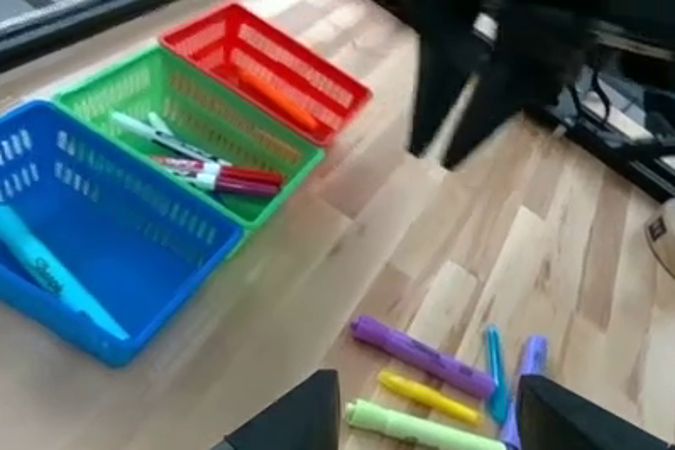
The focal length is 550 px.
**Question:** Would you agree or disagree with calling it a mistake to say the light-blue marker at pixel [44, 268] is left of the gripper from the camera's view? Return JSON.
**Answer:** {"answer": "disagree"}

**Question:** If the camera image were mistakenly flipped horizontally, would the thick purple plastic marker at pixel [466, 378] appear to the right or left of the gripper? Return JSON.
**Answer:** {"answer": "left"}

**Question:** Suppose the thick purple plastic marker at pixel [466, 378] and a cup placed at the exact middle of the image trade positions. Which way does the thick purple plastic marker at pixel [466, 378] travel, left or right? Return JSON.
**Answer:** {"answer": "left"}

